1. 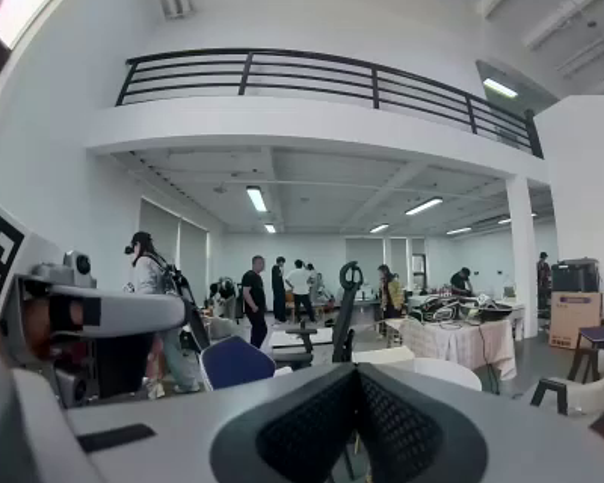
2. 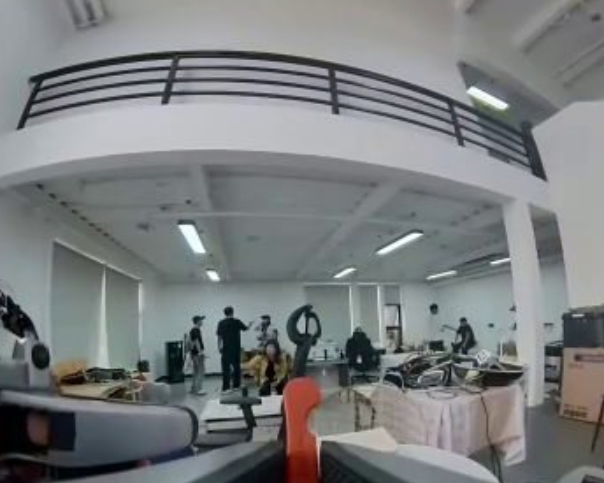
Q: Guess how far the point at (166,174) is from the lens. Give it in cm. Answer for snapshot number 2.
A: 256 centimeters.
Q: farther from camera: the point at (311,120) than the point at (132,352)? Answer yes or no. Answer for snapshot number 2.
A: No.
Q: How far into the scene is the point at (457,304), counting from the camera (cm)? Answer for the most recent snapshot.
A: 518 centimeters.
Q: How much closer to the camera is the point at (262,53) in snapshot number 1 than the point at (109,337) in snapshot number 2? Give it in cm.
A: 167 centimeters.
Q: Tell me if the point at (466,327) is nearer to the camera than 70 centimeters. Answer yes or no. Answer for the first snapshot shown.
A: No.
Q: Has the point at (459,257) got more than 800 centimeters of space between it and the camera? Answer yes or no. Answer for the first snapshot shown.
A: No.
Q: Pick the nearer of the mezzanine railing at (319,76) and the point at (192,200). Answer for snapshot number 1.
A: The mezzanine railing at (319,76).
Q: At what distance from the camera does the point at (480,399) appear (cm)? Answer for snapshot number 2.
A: 97 centimeters.
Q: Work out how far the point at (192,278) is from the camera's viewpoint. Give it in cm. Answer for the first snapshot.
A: 550 centimeters.
